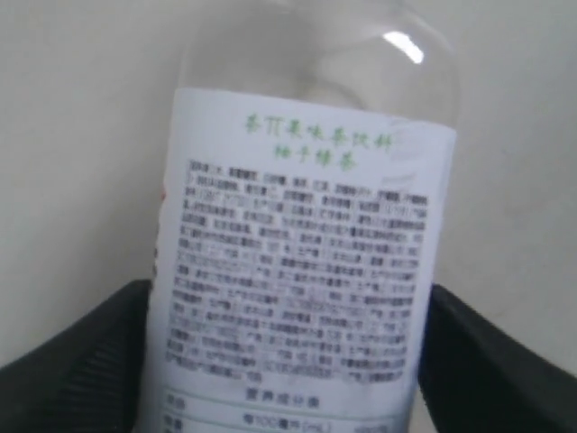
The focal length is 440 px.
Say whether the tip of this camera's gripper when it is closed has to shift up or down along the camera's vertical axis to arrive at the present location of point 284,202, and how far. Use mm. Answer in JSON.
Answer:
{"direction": "up", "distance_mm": 31}

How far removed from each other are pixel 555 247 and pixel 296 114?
11.3 cm

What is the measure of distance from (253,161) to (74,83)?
0.317ft

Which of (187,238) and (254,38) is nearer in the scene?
(187,238)

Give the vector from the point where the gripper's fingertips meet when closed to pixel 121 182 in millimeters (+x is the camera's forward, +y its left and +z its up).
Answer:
(30, 57, 37)

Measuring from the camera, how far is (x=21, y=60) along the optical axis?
147 mm

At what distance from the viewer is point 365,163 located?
8.1 centimetres

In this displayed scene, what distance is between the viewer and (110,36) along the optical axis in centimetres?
14.6

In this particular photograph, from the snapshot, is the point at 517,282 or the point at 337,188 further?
the point at 517,282

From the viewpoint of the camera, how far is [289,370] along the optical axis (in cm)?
8.4

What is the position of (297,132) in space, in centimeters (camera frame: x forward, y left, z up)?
(8.1, -0.2, 1.2)

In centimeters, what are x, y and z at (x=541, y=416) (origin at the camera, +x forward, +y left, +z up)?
(6.4, -3.7, -3.2)

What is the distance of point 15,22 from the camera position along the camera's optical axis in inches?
5.77

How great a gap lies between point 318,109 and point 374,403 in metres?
0.057

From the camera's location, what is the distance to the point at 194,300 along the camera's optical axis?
0.085 m

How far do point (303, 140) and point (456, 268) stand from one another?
0.304 ft

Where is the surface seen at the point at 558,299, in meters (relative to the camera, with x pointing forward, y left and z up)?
(0.148, -0.090, -0.034)

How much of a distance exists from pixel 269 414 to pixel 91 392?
0.107 feet

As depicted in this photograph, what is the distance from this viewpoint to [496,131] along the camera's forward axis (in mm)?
144

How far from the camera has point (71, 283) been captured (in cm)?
15.3

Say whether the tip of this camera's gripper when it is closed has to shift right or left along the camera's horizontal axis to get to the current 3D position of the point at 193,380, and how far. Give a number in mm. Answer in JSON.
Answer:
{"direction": "left", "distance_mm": 20}

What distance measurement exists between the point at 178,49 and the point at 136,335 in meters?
0.091

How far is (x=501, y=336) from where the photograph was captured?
0.090 m

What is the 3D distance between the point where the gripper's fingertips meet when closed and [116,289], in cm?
6.8

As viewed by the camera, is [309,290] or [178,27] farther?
[178,27]
